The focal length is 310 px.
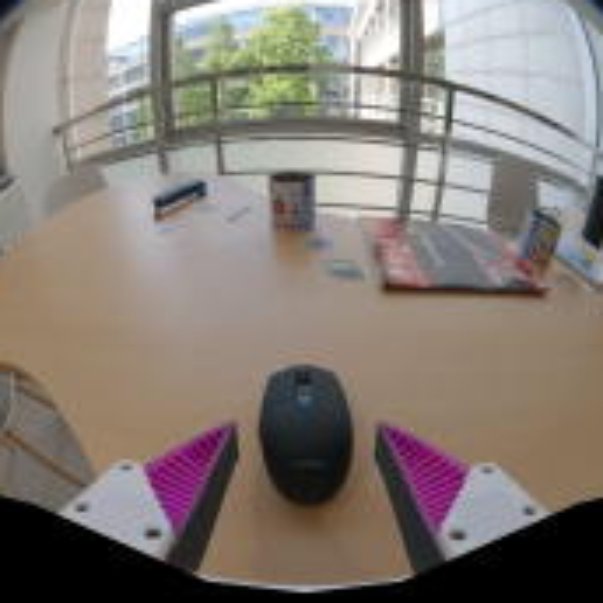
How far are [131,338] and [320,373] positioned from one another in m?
0.21

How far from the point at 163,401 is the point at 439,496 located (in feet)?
0.75

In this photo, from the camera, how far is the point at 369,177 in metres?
1.68

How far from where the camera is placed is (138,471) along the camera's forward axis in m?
0.09

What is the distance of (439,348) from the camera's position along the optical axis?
0.912 feet

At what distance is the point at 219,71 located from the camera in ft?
4.28

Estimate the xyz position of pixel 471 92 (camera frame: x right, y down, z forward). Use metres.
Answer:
(0.931, -1.174, 1.186)

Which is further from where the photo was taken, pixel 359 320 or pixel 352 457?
pixel 359 320

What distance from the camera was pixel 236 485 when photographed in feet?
0.60

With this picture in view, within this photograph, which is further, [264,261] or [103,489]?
[264,261]

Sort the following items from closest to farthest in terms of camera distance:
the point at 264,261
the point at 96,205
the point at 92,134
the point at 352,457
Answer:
the point at 352,457 → the point at 264,261 → the point at 96,205 → the point at 92,134

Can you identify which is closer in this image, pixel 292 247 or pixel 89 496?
pixel 89 496

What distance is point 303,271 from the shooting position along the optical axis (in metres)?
0.38

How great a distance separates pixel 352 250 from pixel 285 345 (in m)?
0.20

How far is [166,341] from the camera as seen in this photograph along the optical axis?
29.2cm

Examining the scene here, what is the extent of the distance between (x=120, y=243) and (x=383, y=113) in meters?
1.58

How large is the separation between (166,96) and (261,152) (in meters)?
0.76

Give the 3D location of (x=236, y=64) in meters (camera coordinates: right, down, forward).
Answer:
(-0.369, -1.345, 1.308)

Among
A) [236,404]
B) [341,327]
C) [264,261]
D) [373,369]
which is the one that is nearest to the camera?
[236,404]

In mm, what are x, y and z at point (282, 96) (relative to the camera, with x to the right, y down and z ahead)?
(-110, -1143, 1424)

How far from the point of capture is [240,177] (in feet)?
5.70

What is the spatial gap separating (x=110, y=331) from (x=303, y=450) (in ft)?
0.87

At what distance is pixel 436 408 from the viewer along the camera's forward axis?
22.6 cm
